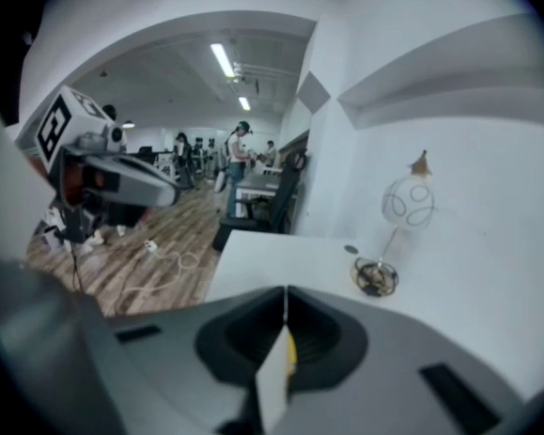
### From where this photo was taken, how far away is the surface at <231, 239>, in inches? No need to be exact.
21

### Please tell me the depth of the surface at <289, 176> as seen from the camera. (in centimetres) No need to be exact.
101

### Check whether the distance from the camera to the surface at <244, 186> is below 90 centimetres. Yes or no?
No

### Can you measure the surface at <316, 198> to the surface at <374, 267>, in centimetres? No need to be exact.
58

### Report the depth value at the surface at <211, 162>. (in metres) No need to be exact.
5.28

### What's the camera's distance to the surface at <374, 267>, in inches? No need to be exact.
16

